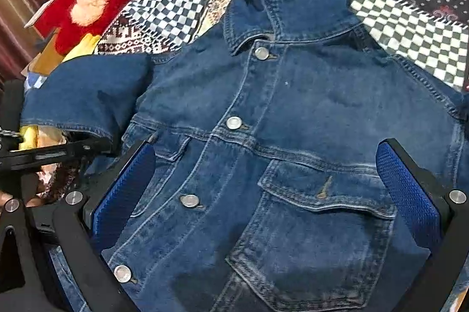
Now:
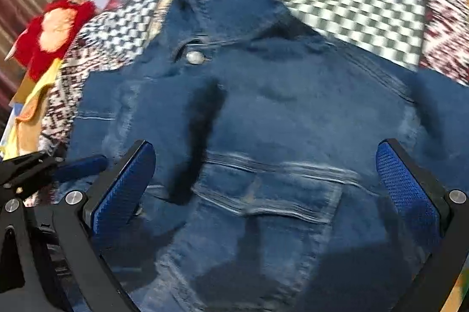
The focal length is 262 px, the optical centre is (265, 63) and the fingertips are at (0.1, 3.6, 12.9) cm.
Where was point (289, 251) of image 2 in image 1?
[362, 244]
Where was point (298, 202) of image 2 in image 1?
[370, 200]
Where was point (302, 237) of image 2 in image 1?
[372, 232]
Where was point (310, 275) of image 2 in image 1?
[381, 266]
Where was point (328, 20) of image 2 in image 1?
[389, 37]
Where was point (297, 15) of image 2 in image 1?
[367, 28]
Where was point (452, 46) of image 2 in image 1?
out of view
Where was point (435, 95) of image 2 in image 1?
out of view
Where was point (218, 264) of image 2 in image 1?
[294, 258]
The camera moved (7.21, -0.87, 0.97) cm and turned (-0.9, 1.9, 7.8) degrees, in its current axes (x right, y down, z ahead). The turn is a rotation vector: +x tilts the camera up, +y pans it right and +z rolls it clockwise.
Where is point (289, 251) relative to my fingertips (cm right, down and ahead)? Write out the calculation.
Same point in image 1: (362, 244)
Lens distortion: too large to triangulate
Estimated depth ≈ 16.1 cm
Right of the camera ≈ 1.9 cm
Down from the camera ≈ 14.3 cm
Offset = (right, down, depth) - fingertips = (1.9, 14.3, 16.1) - (0.1, 3.6, 12.9) = (1.8, 10.7, 3.2) cm
Is that point where the fingertips would close? no
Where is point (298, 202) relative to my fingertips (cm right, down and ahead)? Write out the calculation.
Same point in image 1: (370, 200)
Lens distortion: too large to triangulate
Estimated depth ≈ 18.4 cm
Right of the camera ≈ 2.6 cm
Down from the camera ≈ 11.0 cm
Offset = (right, down, depth) - fingertips = (2.6, 11.0, 18.4) - (0.1, 3.6, 12.9) = (2.5, 7.4, 5.5) cm
Is that point where the fingertips would close? no
